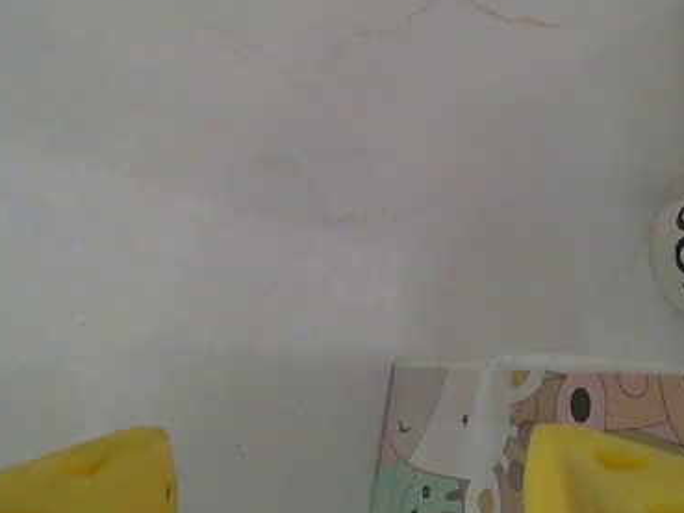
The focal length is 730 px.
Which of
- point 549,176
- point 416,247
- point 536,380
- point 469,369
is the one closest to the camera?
point 536,380

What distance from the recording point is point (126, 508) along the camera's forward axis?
7.9 centimetres

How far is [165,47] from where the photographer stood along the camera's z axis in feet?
0.784

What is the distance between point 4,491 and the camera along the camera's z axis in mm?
76

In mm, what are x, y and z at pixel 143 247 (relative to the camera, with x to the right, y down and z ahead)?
(-62, -3, 230)

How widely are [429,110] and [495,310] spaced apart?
86 millimetres

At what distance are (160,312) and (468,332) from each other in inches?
4.88

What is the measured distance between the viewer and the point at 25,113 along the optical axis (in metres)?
0.215

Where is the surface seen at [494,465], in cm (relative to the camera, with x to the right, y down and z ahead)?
(4.4, 6.0, 21.6)

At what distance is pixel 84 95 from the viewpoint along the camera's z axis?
0.735 ft

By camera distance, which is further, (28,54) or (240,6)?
(240,6)

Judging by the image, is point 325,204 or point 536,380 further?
point 325,204

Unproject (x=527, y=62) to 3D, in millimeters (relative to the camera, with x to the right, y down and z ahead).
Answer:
(85, -89, 326)

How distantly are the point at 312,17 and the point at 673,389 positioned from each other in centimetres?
17.9

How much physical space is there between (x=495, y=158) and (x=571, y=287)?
0.223ft

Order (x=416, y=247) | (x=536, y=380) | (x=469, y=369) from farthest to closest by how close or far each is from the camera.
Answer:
1. (x=416, y=247)
2. (x=469, y=369)
3. (x=536, y=380)

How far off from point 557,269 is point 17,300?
218mm

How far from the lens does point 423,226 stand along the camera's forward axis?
0.939 feet

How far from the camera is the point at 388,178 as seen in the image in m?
0.280

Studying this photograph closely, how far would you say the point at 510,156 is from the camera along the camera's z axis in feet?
1.032

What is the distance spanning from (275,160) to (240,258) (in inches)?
1.48

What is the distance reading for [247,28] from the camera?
0.255 m

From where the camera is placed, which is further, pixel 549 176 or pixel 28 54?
pixel 549 176
